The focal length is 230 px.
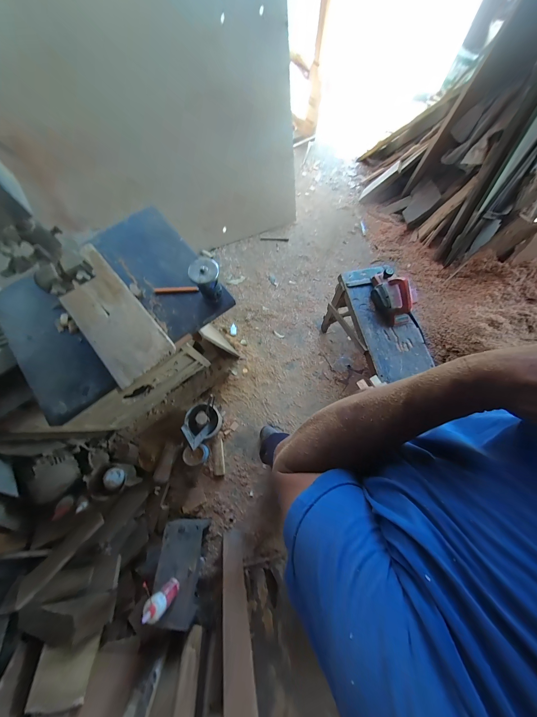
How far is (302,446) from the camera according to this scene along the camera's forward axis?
25.8 centimetres

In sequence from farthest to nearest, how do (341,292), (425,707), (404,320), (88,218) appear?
(88,218) → (341,292) → (404,320) → (425,707)

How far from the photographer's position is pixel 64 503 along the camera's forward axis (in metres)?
1.10

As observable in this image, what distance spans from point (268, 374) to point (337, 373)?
46.2cm

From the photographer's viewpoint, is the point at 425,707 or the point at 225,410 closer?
the point at 425,707

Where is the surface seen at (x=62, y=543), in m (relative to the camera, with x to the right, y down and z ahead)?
(-1.099, 0.987, 1.240)

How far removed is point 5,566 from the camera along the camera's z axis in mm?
1079

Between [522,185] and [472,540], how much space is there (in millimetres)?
1866

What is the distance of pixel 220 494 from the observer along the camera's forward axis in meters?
1.35

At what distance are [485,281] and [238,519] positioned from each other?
2003 millimetres

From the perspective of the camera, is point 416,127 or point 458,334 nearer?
point 458,334

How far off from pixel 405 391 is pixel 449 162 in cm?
225.2

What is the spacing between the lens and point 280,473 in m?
0.27

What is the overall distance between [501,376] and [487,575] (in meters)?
0.12

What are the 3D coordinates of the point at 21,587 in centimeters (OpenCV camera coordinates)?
(-112.1, 103.6, 105.3)

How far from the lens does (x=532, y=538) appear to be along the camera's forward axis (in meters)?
0.13

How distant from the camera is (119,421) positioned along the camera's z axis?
119.6 centimetres

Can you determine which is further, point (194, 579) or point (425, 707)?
point (194, 579)

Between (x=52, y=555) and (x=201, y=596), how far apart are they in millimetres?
792

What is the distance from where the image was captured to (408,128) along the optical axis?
183.4 cm

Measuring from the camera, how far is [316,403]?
149.7cm

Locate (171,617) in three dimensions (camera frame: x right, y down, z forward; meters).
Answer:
(-0.428, 1.148, 1.029)

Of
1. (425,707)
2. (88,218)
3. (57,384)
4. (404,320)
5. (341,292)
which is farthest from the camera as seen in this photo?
(88,218)
